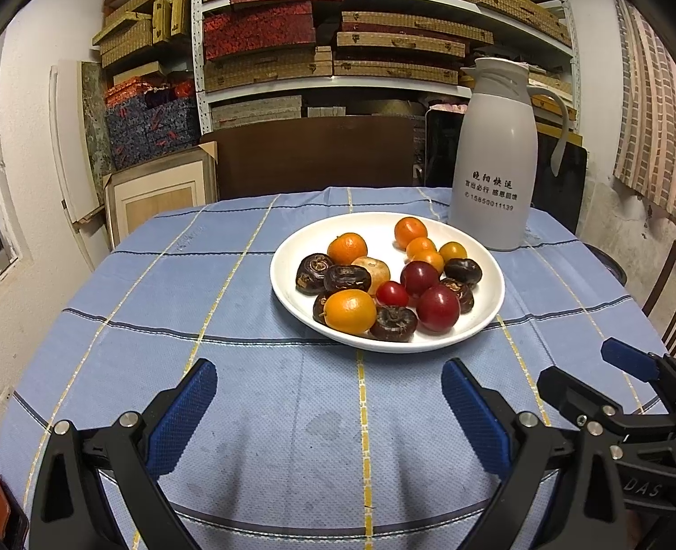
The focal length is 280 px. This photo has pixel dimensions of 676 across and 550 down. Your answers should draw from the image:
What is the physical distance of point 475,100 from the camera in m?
0.312

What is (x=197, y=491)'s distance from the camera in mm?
127

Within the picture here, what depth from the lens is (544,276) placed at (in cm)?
32.2

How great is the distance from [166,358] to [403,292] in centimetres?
24.1

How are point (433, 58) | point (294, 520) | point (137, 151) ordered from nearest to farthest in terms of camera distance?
point (294, 520) → point (433, 58) → point (137, 151)

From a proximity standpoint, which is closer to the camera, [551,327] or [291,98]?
[551,327]

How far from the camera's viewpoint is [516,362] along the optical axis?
0.213 meters

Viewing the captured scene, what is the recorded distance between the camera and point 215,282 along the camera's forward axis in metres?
0.328

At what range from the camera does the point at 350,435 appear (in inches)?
6.78

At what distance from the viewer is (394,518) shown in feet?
0.390

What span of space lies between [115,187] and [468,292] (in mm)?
1467

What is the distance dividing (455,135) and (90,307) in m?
1.253

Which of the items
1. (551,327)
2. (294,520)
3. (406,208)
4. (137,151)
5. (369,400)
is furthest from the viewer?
(137,151)

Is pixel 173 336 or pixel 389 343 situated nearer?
pixel 389 343

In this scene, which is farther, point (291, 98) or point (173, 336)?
point (291, 98)

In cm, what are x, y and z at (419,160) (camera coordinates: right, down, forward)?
(35.6, -49.9, 109.1)

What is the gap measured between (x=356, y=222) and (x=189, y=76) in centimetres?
146.8

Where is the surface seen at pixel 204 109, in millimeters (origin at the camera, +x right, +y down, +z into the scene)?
(-563, -720, 931)

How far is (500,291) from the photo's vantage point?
0.245 m

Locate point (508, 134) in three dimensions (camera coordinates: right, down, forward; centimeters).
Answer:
(24.0, -19.7, 29.5)

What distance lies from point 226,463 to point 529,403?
246 mm

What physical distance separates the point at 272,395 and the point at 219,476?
8.0 centimetres

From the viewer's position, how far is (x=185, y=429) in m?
0.069
